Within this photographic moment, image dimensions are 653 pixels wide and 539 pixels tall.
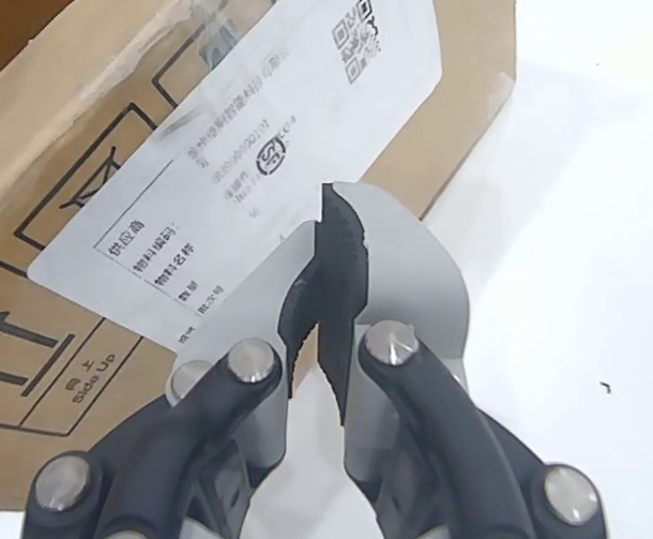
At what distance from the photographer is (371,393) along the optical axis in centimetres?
8.3

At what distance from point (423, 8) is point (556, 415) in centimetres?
15.1

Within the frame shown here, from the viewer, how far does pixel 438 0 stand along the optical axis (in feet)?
0.510

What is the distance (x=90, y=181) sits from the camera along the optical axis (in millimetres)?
99

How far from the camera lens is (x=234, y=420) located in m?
0.079

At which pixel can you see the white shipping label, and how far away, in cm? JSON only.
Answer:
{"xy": [283, 108], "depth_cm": 12.8}

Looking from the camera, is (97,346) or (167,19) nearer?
(167,19)

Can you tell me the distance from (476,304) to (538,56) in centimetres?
13.3

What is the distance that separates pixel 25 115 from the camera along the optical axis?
97 millimetres

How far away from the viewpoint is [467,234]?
0.229 m

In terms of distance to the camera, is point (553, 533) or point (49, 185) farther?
point (49, 185)

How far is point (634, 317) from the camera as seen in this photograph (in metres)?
0.195

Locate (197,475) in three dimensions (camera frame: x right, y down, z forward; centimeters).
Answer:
(-1.8, 2.8, 7.3)

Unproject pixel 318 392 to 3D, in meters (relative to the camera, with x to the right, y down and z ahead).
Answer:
(-0.005, 0.052, 0.224)

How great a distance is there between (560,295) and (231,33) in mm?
164

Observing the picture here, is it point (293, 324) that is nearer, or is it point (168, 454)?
point (168, 454)

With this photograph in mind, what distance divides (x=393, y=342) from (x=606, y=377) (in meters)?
0.145

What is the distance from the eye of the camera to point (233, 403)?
0.080 meters
